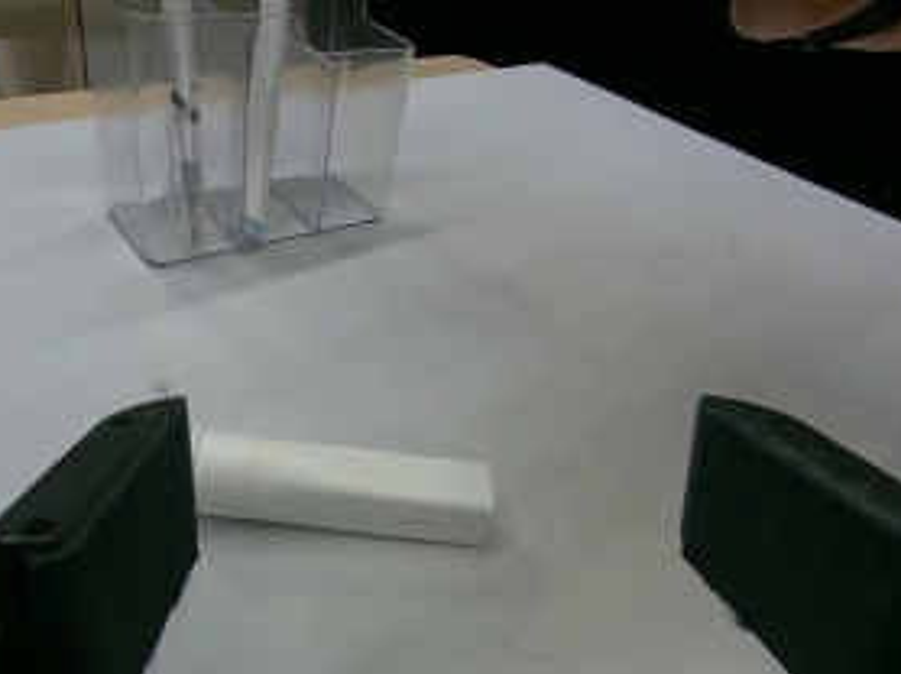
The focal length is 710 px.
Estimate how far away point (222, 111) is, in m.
0.27
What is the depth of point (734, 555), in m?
0.09
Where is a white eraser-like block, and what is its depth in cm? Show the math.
Position in the image: (286, 481)
Opposite edges: (336, 531), (346, 447)
Apparent span = √((346 - 336)² + (531 - 447)²) = 85 px
Real span ≈ 2.4 cm
Depth = focal length × real span / apparent span = 710 × 2.4 / 85 = 20.0 cm
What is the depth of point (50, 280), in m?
0.28
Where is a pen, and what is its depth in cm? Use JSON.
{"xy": [267, 46], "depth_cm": 26.6}
